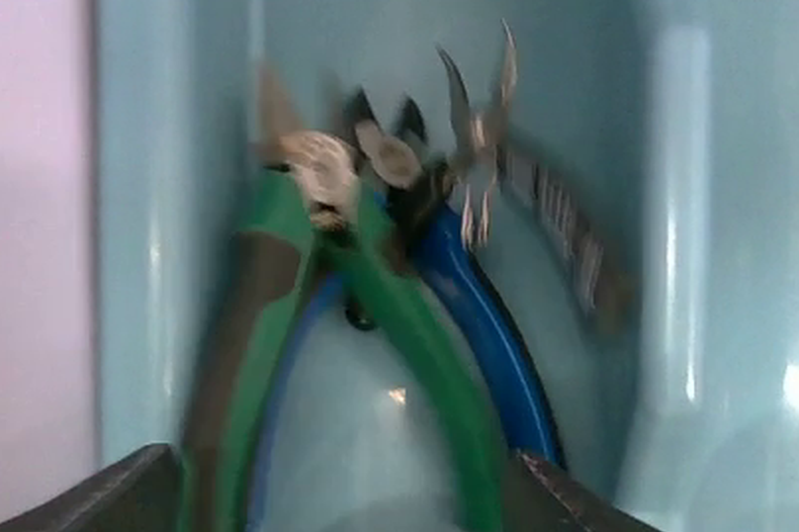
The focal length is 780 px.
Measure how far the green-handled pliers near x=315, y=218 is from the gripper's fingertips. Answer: ~9.9 cm.
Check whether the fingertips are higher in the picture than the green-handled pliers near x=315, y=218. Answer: No.
